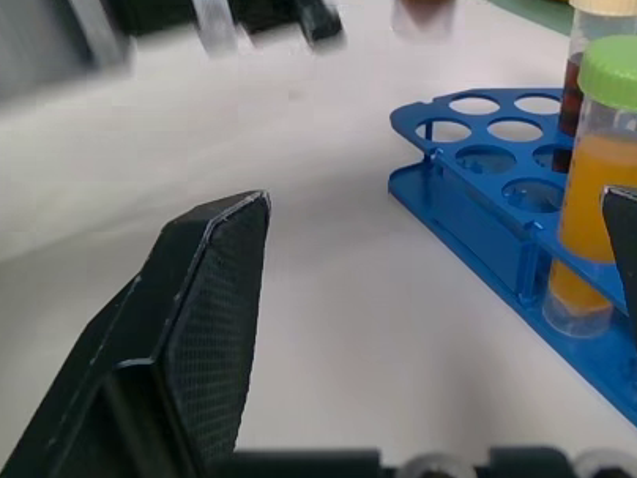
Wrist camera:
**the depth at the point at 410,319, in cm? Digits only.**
25.8

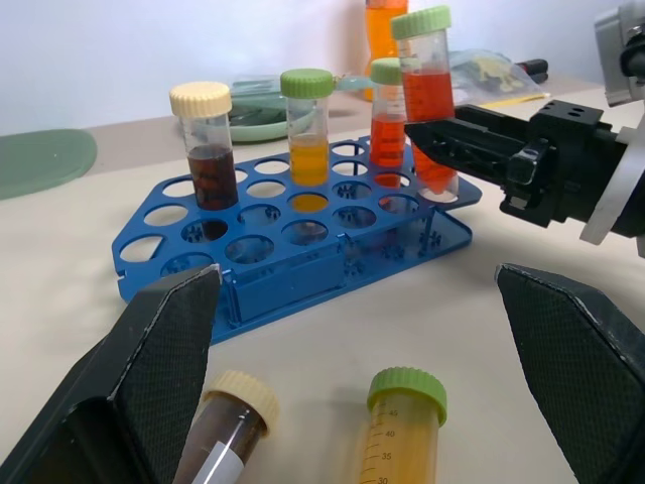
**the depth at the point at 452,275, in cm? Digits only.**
27.2

